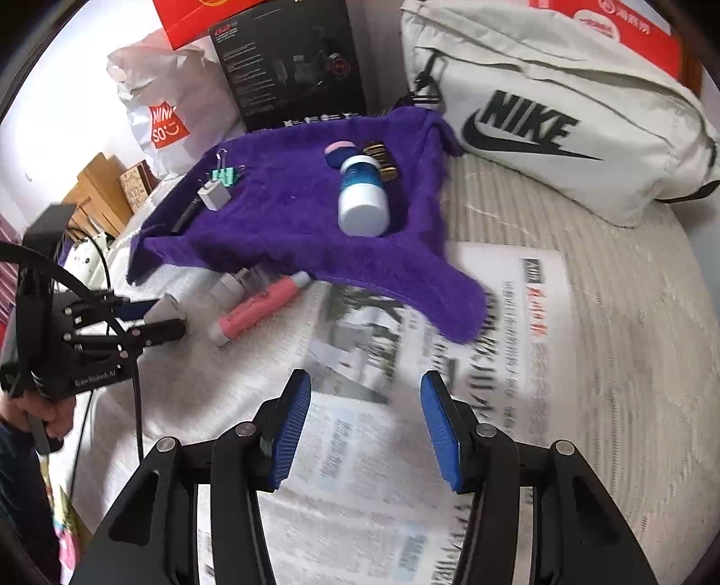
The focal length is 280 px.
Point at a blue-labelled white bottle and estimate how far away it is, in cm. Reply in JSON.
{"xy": [364, 198], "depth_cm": 18.5}
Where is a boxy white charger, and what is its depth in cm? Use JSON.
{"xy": [213, 196], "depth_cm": 26.5}
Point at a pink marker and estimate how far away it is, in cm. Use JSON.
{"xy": [258, 308], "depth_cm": 18.7}
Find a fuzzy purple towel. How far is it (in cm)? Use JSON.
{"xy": [287, 225], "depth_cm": 23.7}
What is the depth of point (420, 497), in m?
0.116
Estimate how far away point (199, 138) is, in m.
0.330
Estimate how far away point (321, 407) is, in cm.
15.5
